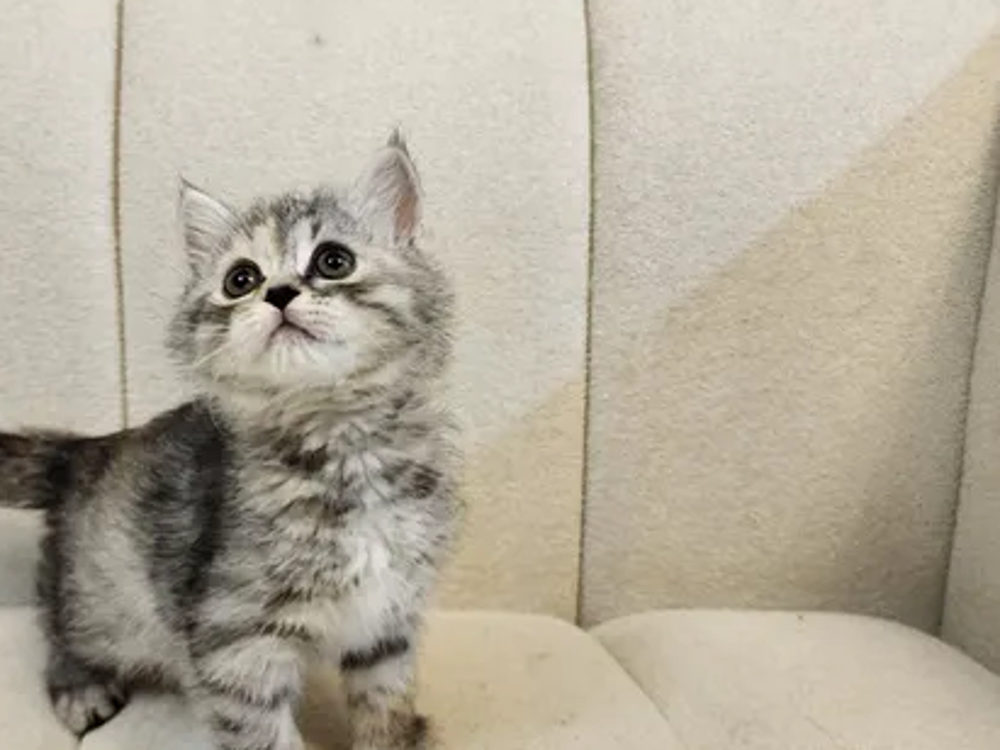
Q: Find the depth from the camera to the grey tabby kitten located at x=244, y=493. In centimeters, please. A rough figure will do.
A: That's 54 cm.
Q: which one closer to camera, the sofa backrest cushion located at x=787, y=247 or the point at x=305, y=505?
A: That would be the point at x=305, y=505.
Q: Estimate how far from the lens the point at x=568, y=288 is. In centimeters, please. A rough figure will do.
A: Close to 66 cm.
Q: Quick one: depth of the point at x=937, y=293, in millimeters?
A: Maybe 652 mm.
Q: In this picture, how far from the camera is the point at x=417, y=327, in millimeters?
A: The camera is 529 mm from the point at x=417, y=327.
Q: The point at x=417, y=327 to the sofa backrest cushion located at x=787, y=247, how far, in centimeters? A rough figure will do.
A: Around 21 cm, point to point.
